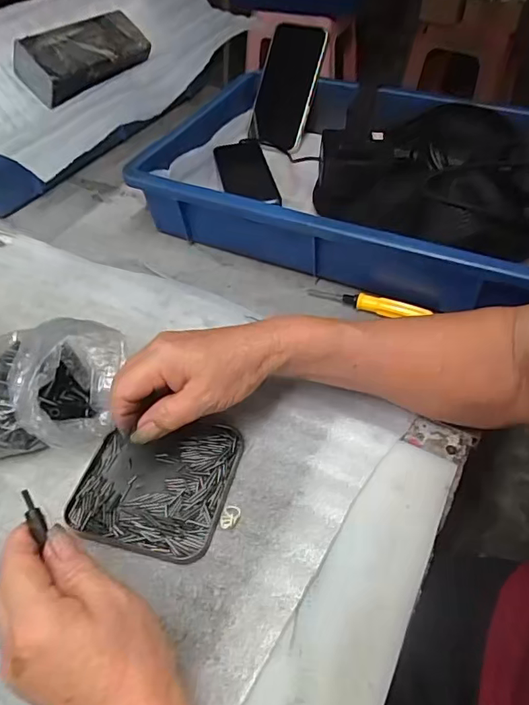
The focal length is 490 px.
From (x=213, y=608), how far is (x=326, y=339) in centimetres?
18.3

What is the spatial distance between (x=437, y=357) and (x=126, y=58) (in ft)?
1.83

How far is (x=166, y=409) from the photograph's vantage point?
1.038 feet

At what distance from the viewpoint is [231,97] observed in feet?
2.05

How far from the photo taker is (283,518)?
1.065 feet

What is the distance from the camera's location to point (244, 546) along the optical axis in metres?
0.32

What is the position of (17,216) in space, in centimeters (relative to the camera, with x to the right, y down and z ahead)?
(-28.4, -15.6, 57.7)

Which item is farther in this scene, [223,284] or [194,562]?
[223,284]

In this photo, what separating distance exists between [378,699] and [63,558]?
0.18 m

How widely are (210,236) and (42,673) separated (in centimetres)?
40.7

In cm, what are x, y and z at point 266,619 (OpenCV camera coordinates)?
(0.1, 15.5, 28.1)

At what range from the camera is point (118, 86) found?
0.60 meters

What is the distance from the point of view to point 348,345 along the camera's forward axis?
336mm

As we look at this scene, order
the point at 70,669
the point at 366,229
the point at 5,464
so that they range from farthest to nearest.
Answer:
the point at 366,229 → the point at 5,464 → the point at 70,669

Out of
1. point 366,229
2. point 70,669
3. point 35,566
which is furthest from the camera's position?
point 366,229

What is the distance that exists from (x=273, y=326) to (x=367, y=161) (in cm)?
28.7

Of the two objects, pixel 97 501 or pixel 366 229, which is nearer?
pixel 97 501

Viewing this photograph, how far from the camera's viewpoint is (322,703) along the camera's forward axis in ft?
0.85

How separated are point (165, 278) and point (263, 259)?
101mm

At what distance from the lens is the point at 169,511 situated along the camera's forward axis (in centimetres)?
33.6

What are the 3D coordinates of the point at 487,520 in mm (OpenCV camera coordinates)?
(456, 344, 985)

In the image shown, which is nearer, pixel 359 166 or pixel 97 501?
pixel 97 501

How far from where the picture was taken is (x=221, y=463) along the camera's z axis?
0.36 metres
